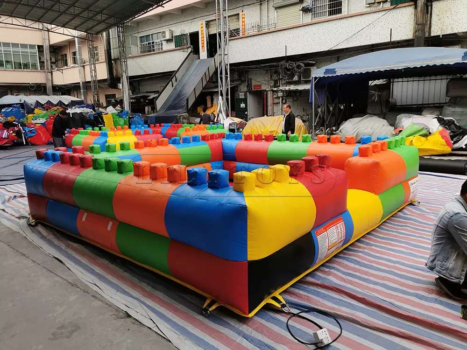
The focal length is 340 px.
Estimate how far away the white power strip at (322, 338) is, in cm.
196.2
